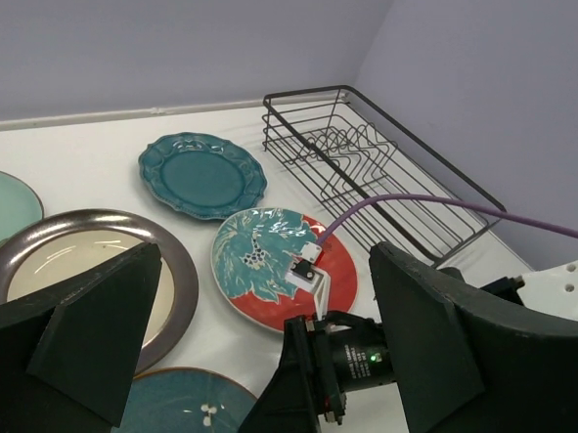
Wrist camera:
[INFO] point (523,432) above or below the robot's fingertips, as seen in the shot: below
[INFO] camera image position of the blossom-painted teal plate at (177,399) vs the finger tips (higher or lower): lower
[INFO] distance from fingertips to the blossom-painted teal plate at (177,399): 307mm
